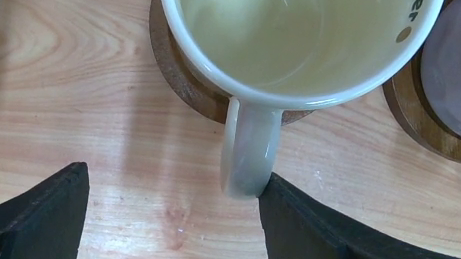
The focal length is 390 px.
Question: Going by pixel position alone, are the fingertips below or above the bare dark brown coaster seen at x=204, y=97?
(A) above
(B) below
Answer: B

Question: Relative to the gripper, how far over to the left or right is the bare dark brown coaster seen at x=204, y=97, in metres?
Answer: Right by 0.015 metres.

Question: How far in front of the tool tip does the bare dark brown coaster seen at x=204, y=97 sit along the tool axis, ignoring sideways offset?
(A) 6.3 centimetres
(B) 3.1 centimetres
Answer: A

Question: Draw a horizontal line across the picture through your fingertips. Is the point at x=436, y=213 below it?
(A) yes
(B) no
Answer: A

